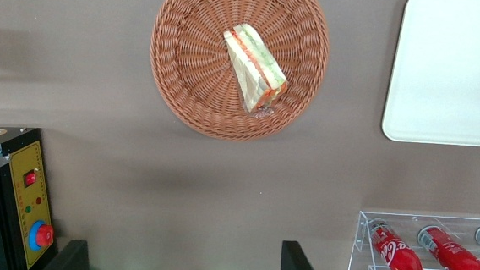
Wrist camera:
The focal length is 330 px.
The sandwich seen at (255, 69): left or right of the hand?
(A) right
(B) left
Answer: A
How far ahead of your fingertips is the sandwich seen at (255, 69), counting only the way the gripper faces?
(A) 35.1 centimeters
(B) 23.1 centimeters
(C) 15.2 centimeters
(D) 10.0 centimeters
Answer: A
